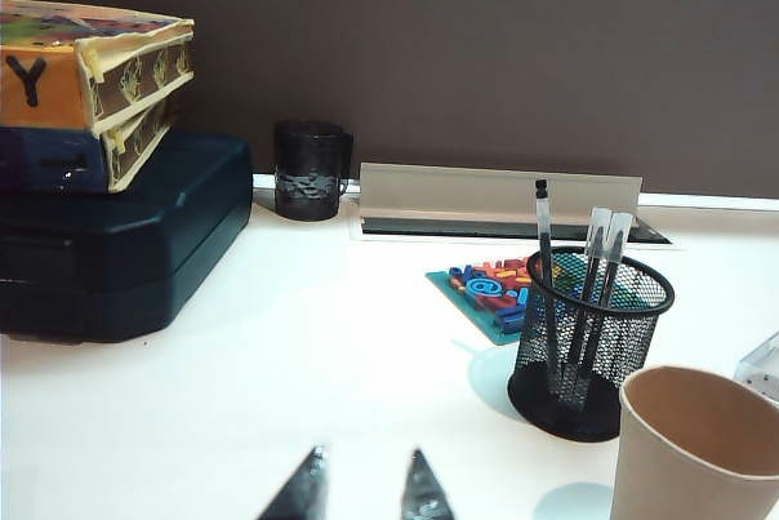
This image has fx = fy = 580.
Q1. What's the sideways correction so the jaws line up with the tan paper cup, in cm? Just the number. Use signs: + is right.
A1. +15.1

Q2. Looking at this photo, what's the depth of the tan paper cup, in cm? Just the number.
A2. 29.4

